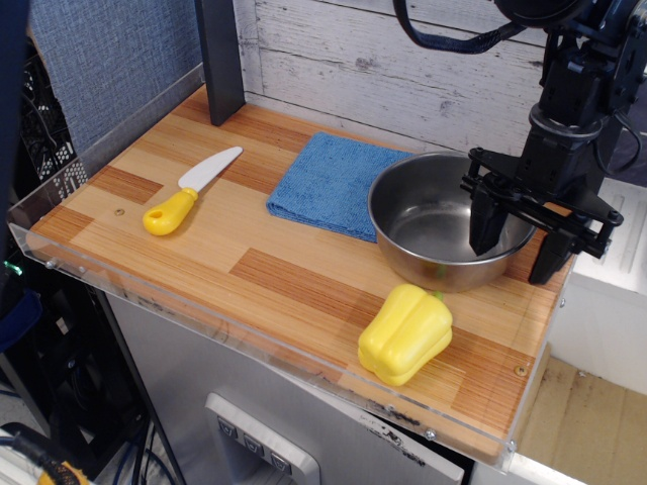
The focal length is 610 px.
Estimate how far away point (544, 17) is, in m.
0.253
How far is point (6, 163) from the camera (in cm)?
12.8
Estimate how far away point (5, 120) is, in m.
0.123
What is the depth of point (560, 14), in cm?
25.0
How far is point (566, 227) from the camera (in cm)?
37.2
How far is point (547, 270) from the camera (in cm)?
39.0
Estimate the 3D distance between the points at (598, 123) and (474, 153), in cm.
7.9
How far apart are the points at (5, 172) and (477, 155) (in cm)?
32.3
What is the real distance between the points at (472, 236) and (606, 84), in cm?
13.2
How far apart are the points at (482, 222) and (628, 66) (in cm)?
13.1
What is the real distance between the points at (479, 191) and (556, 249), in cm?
6.0
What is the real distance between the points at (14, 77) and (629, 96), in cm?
32.5
